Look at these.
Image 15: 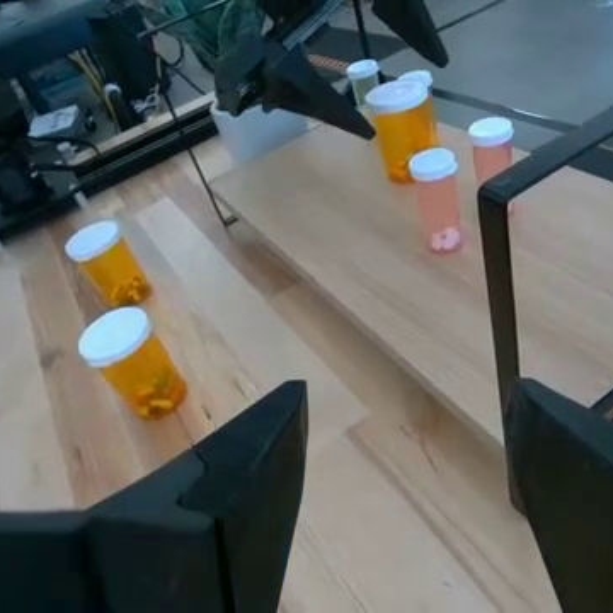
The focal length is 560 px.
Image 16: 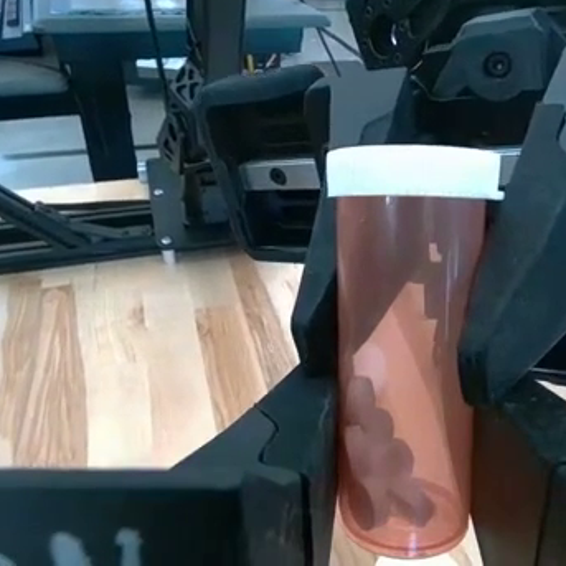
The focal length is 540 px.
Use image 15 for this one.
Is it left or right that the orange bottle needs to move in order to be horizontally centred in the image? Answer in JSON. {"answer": "left"}
